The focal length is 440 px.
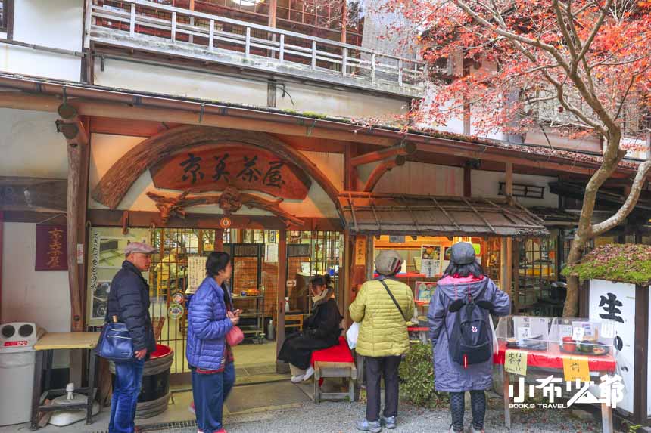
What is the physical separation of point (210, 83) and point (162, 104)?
8.87 feet

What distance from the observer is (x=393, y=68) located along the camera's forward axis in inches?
370

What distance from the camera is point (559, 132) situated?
11750 mm

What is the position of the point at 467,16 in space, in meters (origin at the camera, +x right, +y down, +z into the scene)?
(3.11, -4.40, 9.66)

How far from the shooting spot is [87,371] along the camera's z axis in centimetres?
662

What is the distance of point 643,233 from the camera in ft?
36.2

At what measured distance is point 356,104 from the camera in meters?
9.10

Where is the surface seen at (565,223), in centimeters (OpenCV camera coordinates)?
(558, 16, 1026)

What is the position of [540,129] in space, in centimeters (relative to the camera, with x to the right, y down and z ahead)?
(563, -228, 1152)

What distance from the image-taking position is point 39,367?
575 centimetres

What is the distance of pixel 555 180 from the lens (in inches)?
428

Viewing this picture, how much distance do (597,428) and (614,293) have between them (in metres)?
1.73

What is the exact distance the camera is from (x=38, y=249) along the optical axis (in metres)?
6.53

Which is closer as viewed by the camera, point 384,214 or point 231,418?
point 231,418

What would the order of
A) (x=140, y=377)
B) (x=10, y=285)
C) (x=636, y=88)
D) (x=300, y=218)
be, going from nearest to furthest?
(x=140, y=377) < (x=10, y=285) < (x=300, y=218) < (x=636, y=88)

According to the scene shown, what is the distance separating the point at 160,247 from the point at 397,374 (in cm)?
432

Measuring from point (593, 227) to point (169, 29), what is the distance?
759 cm

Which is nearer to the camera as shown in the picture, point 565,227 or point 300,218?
point 300,218

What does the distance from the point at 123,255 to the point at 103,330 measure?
214cm

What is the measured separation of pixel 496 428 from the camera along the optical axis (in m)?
5.64

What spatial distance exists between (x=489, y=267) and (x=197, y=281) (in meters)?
5.70

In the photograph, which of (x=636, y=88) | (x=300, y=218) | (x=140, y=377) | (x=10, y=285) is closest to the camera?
(x=140, y=377)
